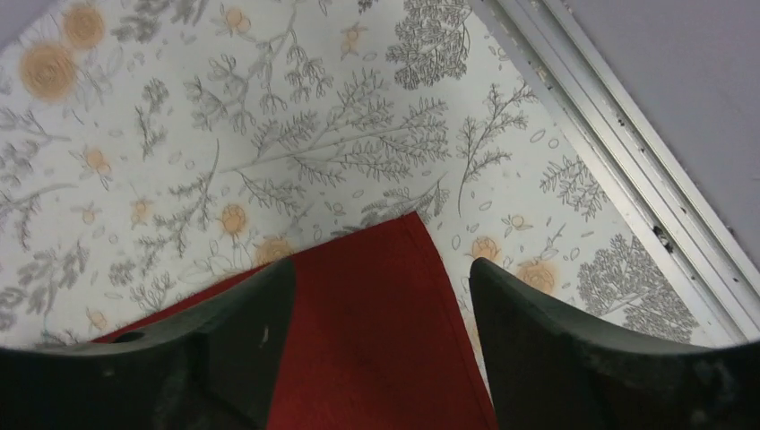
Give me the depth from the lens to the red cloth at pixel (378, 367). 271 millimetres
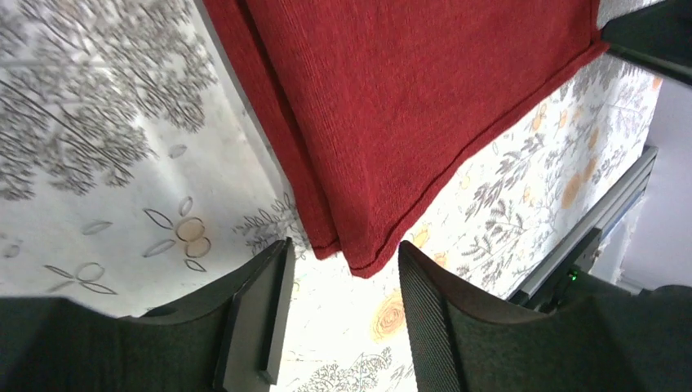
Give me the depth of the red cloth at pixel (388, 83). 153 millimetres
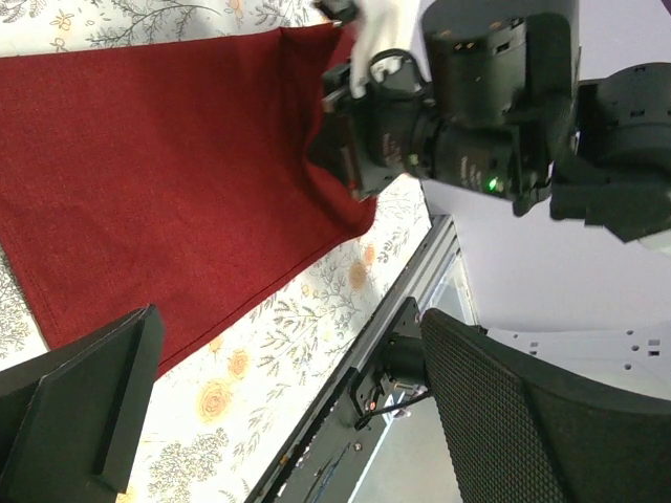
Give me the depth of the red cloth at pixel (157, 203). 360 millimetres
